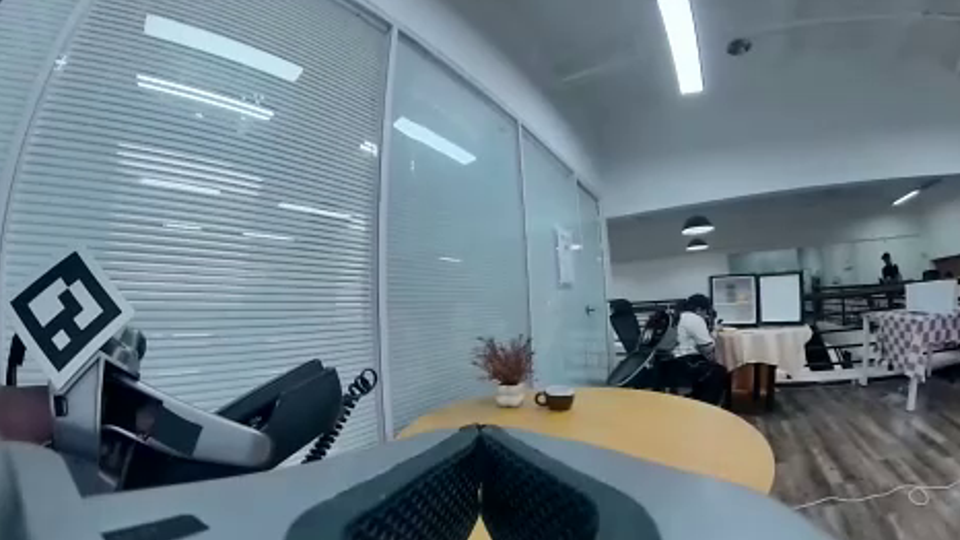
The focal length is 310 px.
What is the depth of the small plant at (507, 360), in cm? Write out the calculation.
Physical size ~ 21.4 cm
Edges: (472, 360), (532, 360)
Size in pixels = 532 - 472 = 60 px
Distance from the camera = focal length * physical size / size in pixels = 310 * 21.4 / 60 = 110.6 cm
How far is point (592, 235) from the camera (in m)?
3.184
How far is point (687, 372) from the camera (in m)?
2.094
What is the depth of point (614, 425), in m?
0.807
